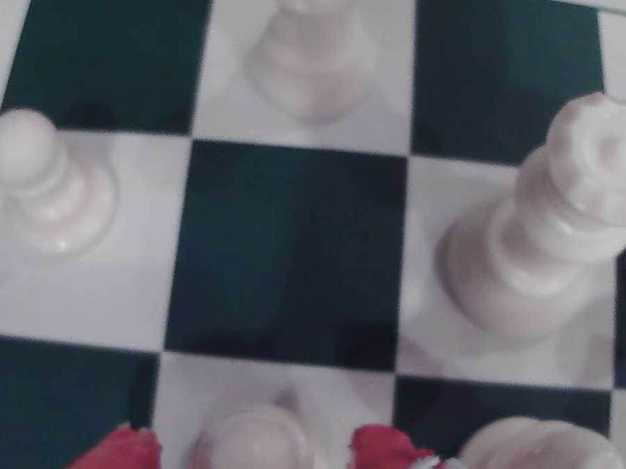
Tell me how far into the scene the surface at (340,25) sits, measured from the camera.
12.9 cm
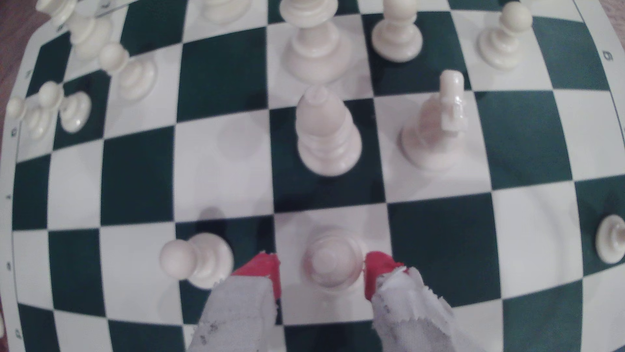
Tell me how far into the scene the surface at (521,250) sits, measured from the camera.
12.2 cm
